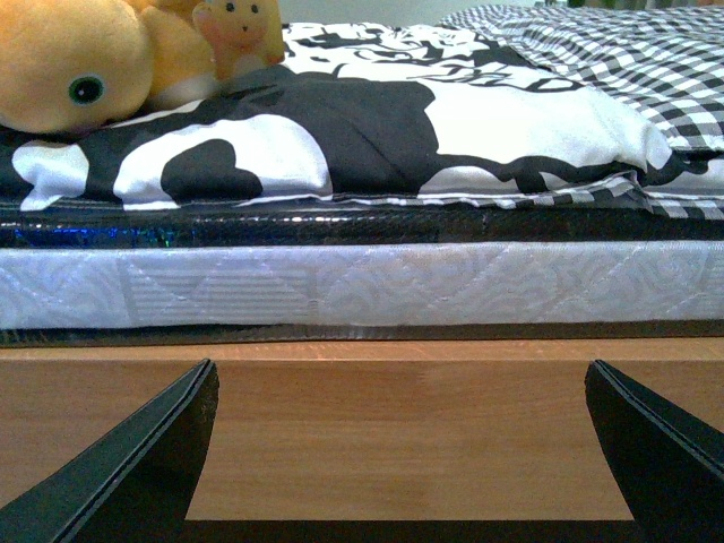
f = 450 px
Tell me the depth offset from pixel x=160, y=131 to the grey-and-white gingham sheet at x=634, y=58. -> Looks like 23cm.
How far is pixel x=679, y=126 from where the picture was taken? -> Looks like 29cm.
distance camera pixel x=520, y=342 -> I'd say 26cm.
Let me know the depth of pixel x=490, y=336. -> About 27cm.
